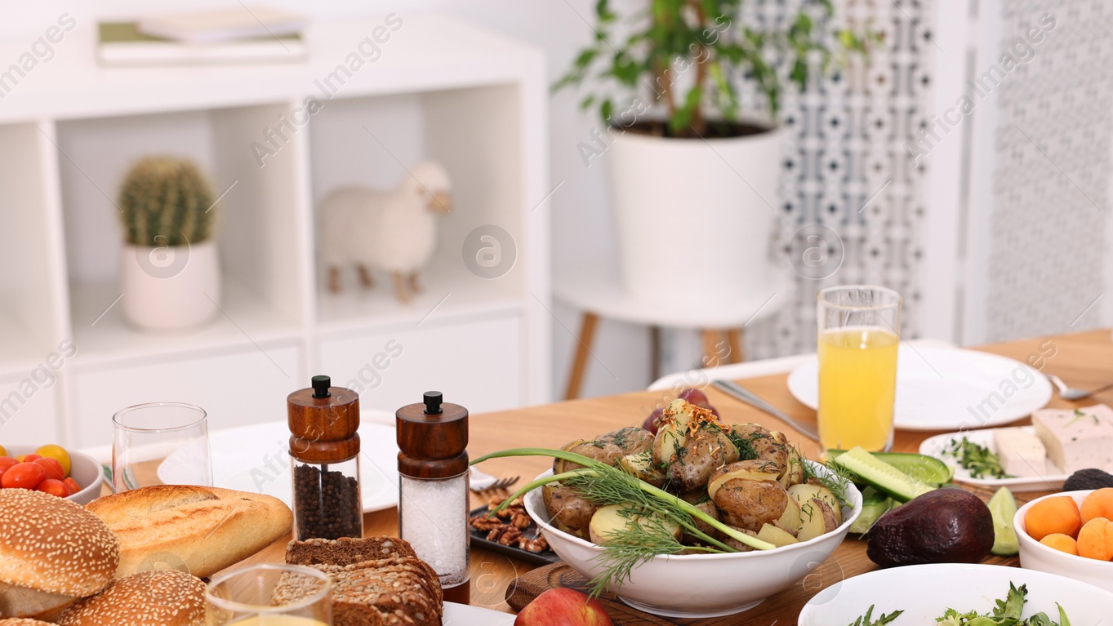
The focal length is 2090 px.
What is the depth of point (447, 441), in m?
1.498
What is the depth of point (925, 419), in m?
1.957
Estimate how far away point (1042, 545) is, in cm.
150.6
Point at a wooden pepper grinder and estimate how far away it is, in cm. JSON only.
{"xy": [437, 489], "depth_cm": 151.9}
